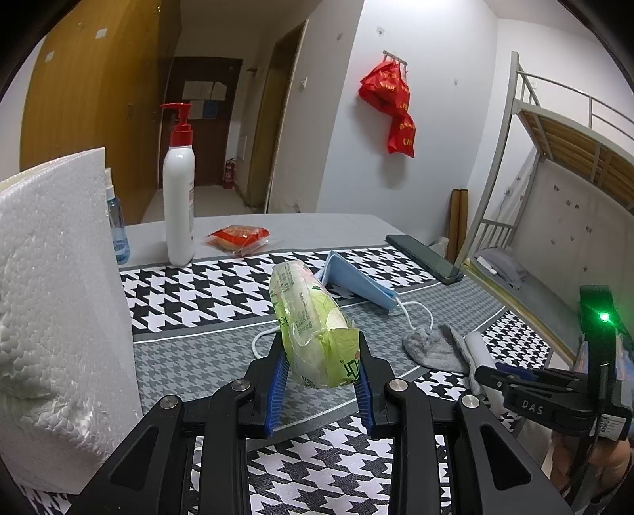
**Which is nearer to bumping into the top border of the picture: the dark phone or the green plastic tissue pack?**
the dark phone

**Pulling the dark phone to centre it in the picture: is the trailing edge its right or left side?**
right

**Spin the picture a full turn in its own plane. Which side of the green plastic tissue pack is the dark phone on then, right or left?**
right

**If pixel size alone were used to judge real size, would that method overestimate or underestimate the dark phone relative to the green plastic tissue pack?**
underestimate

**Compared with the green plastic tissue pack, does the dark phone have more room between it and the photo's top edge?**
no

